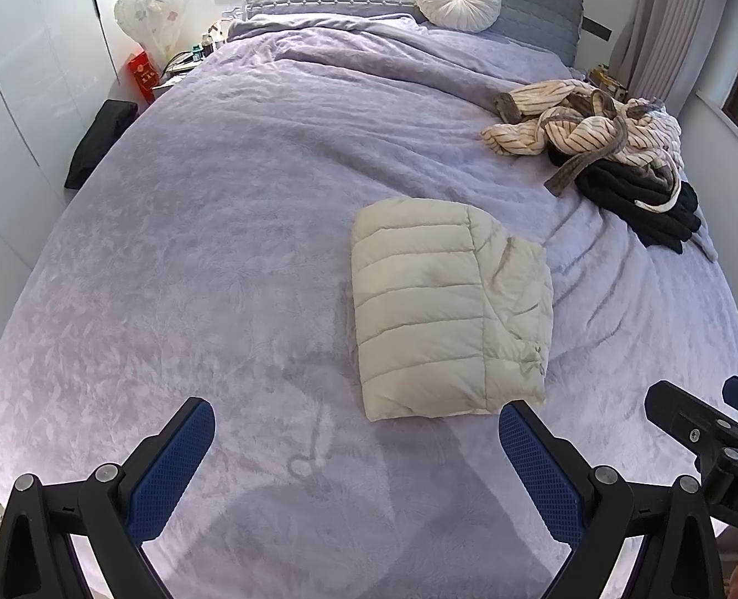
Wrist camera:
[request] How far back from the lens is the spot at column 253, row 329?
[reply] roughly 0.428 metres
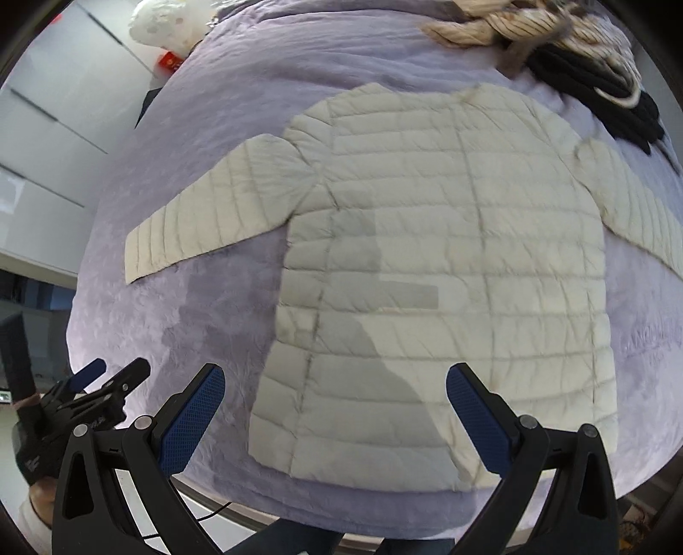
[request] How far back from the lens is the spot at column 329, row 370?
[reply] roughly 0.237 metres
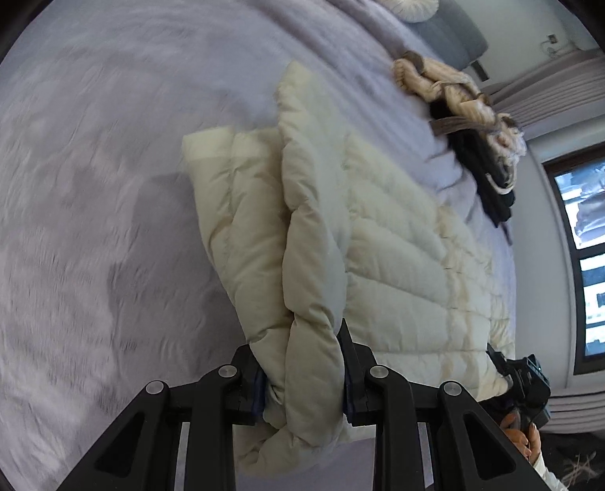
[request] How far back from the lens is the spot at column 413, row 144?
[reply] roughly 0.388 metres
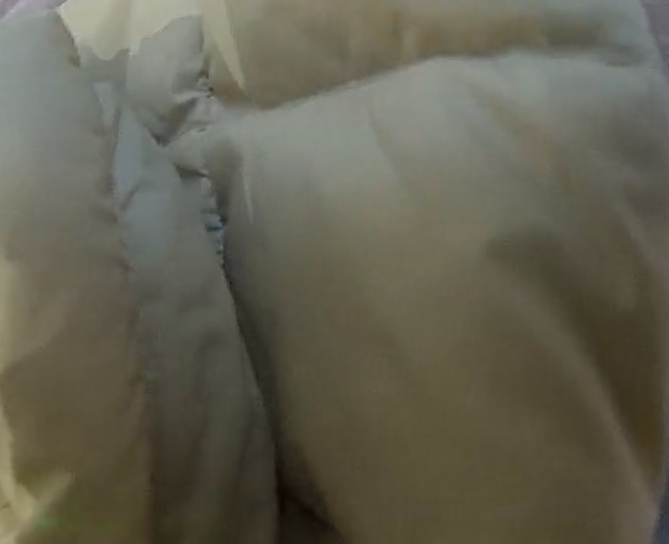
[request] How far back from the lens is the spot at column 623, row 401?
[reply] roughly 0.071 metres
